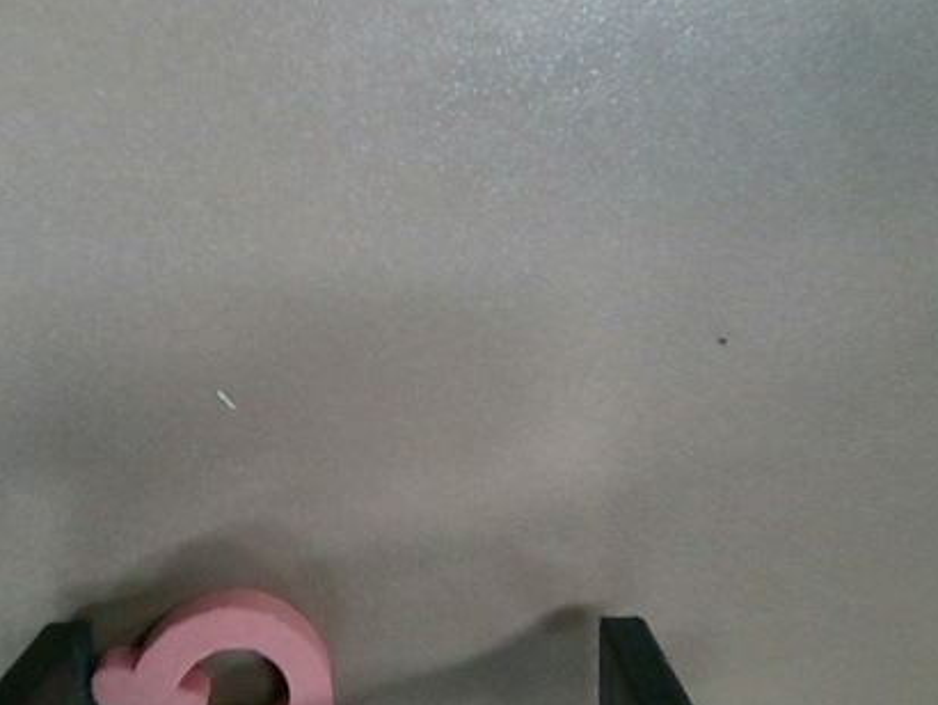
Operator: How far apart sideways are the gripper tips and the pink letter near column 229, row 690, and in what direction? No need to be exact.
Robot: Something like 2 centimeters left.
